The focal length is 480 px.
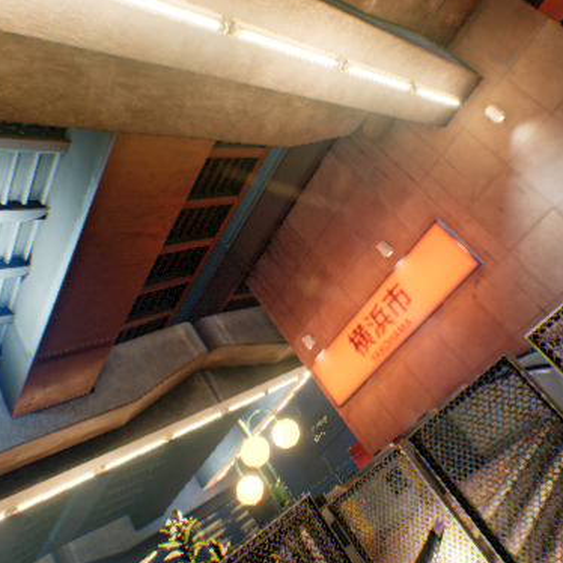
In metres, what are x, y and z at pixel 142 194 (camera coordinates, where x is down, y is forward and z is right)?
(-1.77, 9.83, -2.74)

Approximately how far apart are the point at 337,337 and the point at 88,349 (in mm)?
7099

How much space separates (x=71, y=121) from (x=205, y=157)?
3.57m

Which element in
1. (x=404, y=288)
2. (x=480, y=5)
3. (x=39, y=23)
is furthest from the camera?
(x=404, y=288)

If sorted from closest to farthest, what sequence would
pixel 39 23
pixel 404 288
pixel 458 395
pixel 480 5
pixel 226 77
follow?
1. pixel 458 395
2. pixel 39 23
3. pixel 226 77
4. pixel 480 5
5. pixel 404 288

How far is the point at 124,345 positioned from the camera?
1665cm

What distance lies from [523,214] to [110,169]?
29.9ft

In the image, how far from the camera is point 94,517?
3223 centimetres

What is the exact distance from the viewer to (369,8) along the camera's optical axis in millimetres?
8035

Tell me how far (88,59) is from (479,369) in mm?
11140

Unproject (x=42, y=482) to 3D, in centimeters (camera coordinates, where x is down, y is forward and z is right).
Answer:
(542, 1442, -644)

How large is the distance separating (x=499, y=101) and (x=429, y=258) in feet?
14.1

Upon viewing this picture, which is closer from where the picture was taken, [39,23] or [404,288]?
[39,23]

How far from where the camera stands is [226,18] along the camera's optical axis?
5.96 metres

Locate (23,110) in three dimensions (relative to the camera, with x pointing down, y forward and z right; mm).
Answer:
(-2169, 6208, -3206)

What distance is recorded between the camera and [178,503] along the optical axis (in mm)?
36911

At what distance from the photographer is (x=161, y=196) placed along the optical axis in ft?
33.5

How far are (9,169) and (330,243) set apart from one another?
8.80m

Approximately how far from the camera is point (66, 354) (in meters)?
12.9

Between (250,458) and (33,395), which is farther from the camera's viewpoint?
(33,395)

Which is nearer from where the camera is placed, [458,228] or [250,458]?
[250,458]

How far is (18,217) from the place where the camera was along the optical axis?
402 inches

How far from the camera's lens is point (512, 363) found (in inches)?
129
